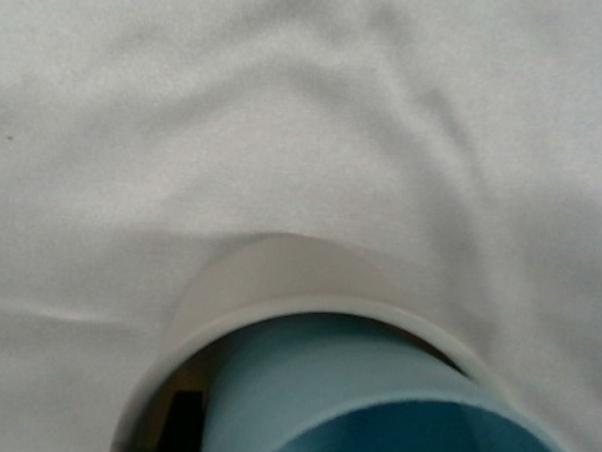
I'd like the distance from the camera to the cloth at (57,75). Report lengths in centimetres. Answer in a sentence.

It's 18.4 cm away.

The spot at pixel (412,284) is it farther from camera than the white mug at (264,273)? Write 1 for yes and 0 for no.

1

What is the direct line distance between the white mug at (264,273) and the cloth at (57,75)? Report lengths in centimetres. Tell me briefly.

9.2 cm or so.

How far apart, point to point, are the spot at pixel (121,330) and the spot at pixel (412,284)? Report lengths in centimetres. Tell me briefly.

Straight line: 10.6 cm.

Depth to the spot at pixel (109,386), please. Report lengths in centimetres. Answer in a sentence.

It's roughly 20.9 cm from the lens.

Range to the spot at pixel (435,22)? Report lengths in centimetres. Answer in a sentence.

It's 20.3 cm away.

